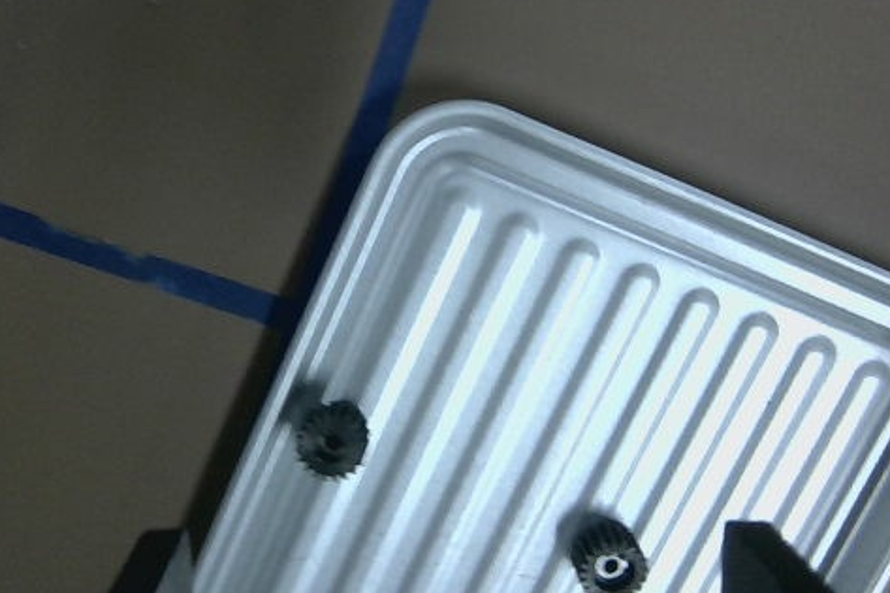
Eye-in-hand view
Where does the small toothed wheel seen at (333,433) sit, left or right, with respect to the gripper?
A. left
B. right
A
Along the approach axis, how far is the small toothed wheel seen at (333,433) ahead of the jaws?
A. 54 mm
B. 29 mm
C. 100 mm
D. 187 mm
C
